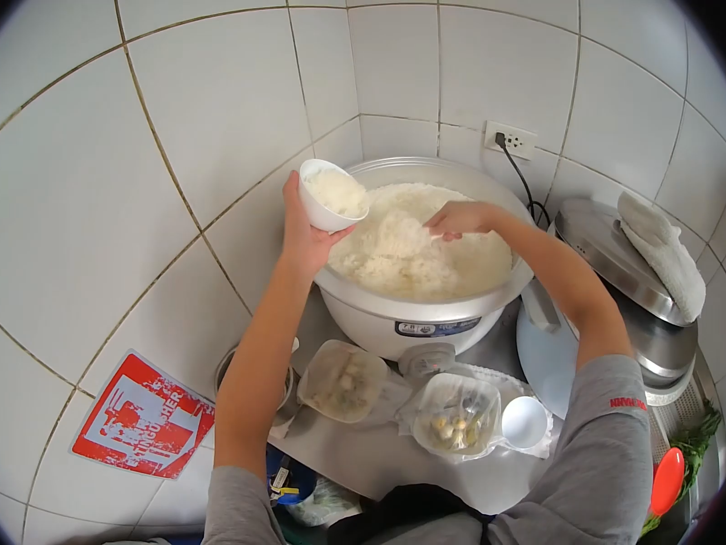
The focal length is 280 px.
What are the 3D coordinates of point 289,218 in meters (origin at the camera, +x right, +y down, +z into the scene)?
(-0.085, -0.064, 0.315)

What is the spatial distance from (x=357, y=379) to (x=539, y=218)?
0.605 m

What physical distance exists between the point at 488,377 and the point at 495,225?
1.137 ft

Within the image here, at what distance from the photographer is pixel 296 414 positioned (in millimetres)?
511

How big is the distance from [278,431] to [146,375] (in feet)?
0.947

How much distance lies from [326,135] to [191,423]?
67.5 centimetres

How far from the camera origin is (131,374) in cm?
28.6

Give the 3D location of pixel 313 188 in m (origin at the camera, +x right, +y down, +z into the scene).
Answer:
(-0.063, -0.110, 0.346)

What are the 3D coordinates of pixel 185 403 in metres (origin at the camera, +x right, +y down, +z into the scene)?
(-0.330, 0.245, 0.400)

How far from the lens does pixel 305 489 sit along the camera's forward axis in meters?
0.533

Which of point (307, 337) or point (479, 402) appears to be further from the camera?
point (307, 337)

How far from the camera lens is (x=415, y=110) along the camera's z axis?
94.2 centimetres

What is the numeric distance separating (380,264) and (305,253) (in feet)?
0.574

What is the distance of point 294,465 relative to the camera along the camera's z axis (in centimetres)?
53.1

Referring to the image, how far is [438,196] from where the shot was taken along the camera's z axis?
62.1 centimetres

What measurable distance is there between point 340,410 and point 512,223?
1.378ft

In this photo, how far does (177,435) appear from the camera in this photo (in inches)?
15.25

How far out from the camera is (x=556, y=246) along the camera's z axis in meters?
0.273

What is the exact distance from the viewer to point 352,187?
1.233 feet
